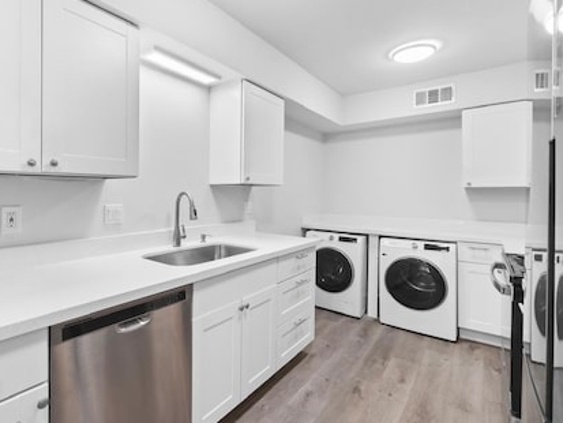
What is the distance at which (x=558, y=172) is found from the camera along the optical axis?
78cm

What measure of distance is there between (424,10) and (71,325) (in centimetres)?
271

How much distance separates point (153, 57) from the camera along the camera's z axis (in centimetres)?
178

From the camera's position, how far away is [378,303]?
11.2 feet

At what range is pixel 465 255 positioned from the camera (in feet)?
10.0

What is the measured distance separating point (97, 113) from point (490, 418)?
8.84ft

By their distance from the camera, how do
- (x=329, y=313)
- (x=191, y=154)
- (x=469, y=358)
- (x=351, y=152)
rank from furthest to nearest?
1. (x=351, y=152)
2. (x=329, y=313)
3. (x=469, y=358)
4. (x=191, y=154)

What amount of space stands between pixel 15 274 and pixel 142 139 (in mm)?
1030

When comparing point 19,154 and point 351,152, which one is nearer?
point 19,154

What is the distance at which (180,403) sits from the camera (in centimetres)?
138

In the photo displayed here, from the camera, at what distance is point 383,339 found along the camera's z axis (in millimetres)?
3040

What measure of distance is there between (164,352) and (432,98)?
352 cm

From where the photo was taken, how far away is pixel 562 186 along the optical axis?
753 mm

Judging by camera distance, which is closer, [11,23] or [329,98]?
[11,23]

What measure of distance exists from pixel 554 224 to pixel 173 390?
1.40 metres

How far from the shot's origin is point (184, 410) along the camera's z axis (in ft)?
4.62

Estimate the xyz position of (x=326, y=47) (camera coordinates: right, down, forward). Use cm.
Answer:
(36, -143, 270)

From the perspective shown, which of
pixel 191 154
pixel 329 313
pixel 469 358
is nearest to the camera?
pixel 191 154

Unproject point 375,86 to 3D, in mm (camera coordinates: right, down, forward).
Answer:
(1024, -1452, 3713)

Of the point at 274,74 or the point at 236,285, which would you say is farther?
the point at 274,74

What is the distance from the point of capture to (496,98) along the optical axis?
326 centimetres

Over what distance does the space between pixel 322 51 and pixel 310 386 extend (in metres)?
2.64

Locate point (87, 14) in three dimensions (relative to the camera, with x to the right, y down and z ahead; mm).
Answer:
(-868, -882, 1208)
